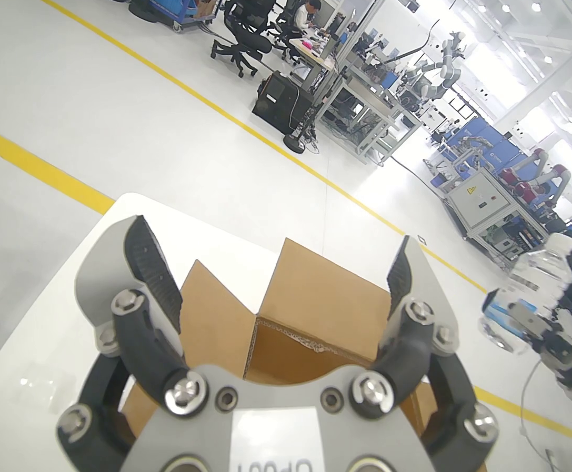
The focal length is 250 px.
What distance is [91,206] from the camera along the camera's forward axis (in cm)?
117.6

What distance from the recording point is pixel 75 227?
3.558 ft

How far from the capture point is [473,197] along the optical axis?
13.582ft

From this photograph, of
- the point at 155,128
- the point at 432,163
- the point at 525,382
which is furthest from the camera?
the point at 432,163

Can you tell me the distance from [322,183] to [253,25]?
7.360 ft

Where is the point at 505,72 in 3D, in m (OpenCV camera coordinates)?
(5.320, -3.932, 5.519)

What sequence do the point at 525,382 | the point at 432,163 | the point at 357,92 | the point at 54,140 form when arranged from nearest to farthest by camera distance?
the point at 54,140
the point at 525,382
the point at 357,92
the point at 432,163

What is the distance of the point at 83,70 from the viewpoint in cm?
164.4

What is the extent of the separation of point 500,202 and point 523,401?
2.80m

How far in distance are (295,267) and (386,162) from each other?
14.767ft

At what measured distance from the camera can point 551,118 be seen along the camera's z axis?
17.646ft

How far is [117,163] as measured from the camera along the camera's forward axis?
4.538ft

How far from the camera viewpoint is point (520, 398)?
2226mm

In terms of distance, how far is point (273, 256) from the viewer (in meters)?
0.66

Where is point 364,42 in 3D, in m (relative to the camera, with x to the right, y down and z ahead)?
(1.289, -3.142, 3.868)

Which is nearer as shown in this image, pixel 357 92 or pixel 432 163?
pixel 357 92

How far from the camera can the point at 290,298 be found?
0.36 meters

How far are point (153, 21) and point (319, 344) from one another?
3783 millimetres

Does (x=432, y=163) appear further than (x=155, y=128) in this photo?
Yes

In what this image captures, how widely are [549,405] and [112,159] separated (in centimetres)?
452.3

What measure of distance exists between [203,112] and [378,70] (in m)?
3.16

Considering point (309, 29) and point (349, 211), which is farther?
point (309, 29)

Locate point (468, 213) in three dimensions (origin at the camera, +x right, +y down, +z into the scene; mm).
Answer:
(3052, -375, 4112)
